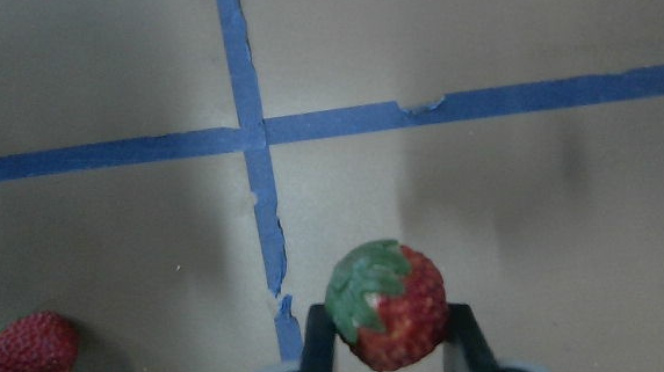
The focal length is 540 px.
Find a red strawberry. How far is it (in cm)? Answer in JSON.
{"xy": [387, 305], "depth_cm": 13.2}
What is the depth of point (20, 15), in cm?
20.6
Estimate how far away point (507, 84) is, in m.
0.179
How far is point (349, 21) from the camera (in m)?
0.185
